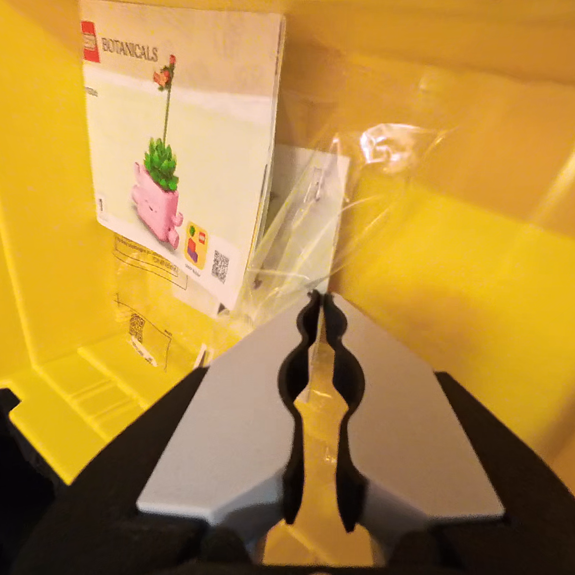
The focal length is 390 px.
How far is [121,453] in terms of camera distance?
7.4 cm

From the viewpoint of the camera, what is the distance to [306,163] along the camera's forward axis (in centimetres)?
16.0

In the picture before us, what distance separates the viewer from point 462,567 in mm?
51

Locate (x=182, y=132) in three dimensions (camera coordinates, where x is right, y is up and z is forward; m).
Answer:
(-0.043, 0.065, 0.183)

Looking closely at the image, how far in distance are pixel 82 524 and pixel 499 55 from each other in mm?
143

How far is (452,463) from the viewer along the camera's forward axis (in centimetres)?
6.6

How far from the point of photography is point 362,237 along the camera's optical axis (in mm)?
155

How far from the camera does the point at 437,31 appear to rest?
10.9 centimetres

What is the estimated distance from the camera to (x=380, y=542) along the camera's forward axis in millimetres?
68

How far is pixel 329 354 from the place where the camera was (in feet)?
0.575

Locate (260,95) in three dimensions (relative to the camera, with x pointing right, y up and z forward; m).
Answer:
(-0.008, 0.067, 0.151)

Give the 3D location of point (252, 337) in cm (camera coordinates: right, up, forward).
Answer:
(-0.8, -1.5, 10.7)

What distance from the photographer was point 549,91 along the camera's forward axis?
108mm
